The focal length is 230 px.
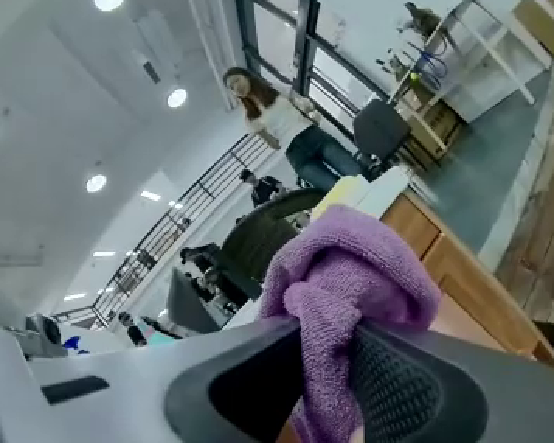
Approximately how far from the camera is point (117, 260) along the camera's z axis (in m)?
6.484

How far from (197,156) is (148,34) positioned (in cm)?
339.3

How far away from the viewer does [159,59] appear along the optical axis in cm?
438.2

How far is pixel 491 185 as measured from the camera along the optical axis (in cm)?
78.6

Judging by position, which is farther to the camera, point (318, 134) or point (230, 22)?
point (230, 22)

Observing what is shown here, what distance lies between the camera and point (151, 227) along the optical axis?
6578 mm

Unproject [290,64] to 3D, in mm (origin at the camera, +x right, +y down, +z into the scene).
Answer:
(163, -3206, 4247)

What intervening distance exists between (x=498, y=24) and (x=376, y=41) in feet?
4.960

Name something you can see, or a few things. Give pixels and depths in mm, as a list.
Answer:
- cloth [340,291]: 92 mm

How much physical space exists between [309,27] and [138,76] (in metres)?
3.737

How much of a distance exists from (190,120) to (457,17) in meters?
6.962

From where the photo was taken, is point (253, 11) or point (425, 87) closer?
point (425, 87)

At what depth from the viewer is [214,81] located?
6010mm

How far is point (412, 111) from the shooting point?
1833mm

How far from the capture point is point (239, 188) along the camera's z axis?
21.176 ft

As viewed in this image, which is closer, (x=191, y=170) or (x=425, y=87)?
(x=425, y=87)

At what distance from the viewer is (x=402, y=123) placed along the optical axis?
63.83 inches

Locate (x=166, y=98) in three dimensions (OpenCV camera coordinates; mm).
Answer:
(-2875, -2974, 5396)
